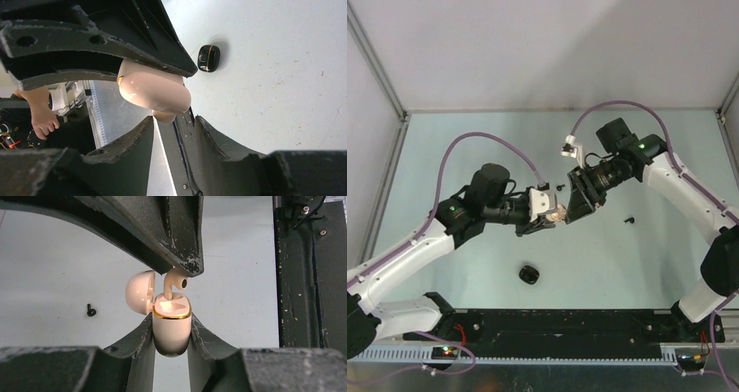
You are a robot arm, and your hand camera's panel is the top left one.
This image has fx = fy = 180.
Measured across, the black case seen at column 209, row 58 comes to 4.2 centimetres.
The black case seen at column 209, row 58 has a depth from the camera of 33.8 centimetres.
